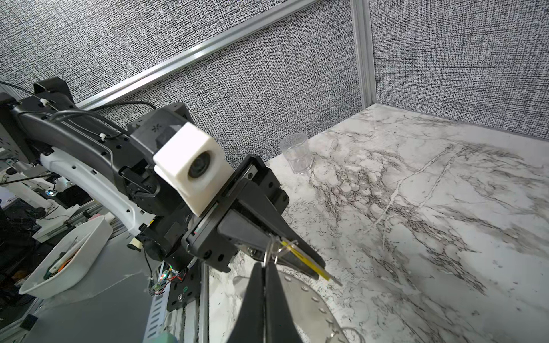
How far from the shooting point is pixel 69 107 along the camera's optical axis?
29.1 centimetres

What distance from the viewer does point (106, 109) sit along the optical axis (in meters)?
0.59

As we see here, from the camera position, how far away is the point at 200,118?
2.188 ft

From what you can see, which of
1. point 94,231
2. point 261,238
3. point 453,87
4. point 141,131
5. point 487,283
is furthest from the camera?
point 94,231

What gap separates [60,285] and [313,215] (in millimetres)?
738

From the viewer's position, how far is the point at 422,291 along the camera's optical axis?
0.27 m

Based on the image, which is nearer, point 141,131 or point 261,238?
point 141,131

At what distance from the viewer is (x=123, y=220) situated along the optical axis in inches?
14.66

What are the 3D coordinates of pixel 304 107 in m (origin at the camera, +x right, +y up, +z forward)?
(0.149, 0.206, 0.749)

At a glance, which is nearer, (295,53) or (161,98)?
(161,98)

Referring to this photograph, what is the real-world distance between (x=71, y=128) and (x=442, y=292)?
55.4cm

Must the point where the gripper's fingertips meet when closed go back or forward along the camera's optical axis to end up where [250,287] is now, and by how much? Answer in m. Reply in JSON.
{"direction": "back", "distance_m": 0.019}

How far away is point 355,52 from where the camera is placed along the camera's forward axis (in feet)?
2.35

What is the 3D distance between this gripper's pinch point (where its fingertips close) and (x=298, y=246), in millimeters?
49

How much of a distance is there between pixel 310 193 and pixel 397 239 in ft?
0.68

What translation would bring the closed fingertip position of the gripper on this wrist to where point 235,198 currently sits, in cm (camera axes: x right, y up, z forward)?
(-2.6, 2.3, 7.2)

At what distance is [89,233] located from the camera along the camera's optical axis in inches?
27.07

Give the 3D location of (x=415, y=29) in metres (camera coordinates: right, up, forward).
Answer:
(0.415, 0.350, 0.532)

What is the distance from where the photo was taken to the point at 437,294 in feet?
0.84

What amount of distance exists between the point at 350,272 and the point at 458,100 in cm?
52.5

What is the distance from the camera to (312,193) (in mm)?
495

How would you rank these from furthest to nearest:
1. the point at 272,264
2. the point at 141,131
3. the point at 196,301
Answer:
the point at 196,301
the point at 141,131
the point at 272,264

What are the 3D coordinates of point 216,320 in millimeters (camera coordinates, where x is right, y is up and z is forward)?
(-87, -260, 341)

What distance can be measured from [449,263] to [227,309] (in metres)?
0.36

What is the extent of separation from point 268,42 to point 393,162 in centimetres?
50.8

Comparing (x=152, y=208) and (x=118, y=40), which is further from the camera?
(x=118, y=40)

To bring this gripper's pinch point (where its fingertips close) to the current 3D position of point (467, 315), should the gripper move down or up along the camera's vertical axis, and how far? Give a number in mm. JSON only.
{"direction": "down", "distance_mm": 121}
